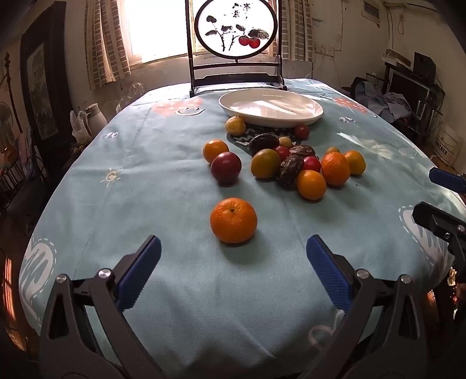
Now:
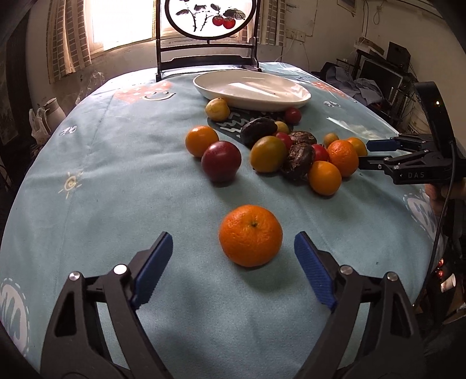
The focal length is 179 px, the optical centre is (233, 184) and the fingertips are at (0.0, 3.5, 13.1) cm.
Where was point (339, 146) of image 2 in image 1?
[330, 157]
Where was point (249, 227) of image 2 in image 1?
[228, 211]
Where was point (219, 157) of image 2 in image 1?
[223, 164]
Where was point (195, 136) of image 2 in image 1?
[210, 147]
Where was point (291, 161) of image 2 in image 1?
[281, 169]
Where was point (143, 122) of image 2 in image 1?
[174, 133]
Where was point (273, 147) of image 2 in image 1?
[268, 157]
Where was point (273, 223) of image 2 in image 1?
[247, 211]
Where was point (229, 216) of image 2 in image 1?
[219, 204]
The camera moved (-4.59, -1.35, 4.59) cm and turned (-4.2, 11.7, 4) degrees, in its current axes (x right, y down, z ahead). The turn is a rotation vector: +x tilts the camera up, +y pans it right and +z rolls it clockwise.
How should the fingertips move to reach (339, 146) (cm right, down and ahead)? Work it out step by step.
Same point in image 1: (330, 157)
Lens distortion: too large to triangulate
Depth ≈ 18.1 cm
Right of the camera ≈ 12.6 cm
Down from the camera ≈ -4.5 cm
From the fingertips = (right, down, depth) − fingertips = (12.6, -4.5, 18.1) − (0.0, 3.5, 13.1) = (12.6, -8.0, 5.0) cm
Between the fingers? no
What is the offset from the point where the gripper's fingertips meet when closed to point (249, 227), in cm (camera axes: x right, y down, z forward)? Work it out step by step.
Same point in image 1: (228, 211)
Lens distortion: small
Without the rotation = (228, 211) rotated by (4.2, -11.7, -4) degrees = (192, 200)
Parallax in x = 192 − 249 = -57 px
Pixels from centre = 192 − 233 = -41 px
Depth = (focal length × move right − pixels from centre × move ahead) / parallax = (179 × (-4.59) − (-41) × 4.59) / (-57) = (-821.61 − (-188.19)) / (-57) = -633.42 / (-57) = 11.1 cm
Right of the camera = (x − centre x) × depth / focal length = (249 − 233) × 11.1 / 179 = 1.0 cm
Down from the camera = (y − centre y) × depth / focal length = (227 − 184) × 11.1 / 179 = 2.7 cm
From the fingertips = (right, down, depth) − fingertips = (1.0, 2.7, 11.1) − (0.0, 3.5, 13.1) = (1.0, -0.8, -2.0) cm
Between the fingers? maybe
